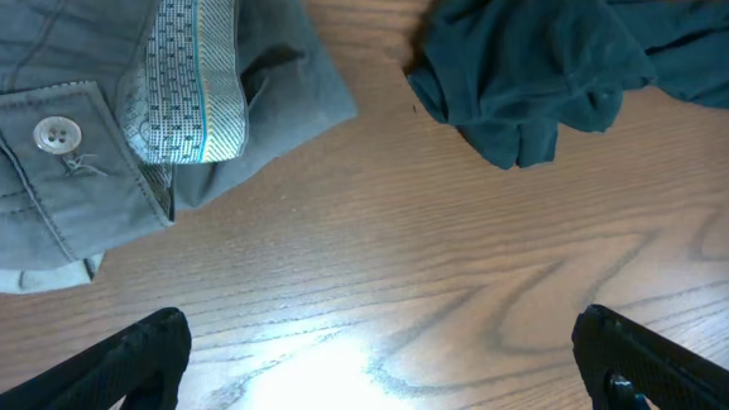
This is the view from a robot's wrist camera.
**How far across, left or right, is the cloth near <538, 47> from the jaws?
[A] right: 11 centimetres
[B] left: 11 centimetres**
[A]

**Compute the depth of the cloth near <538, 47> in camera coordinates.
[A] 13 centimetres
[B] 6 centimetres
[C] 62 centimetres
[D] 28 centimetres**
[D]

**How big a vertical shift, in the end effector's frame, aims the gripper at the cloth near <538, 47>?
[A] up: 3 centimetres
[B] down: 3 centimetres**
[A]

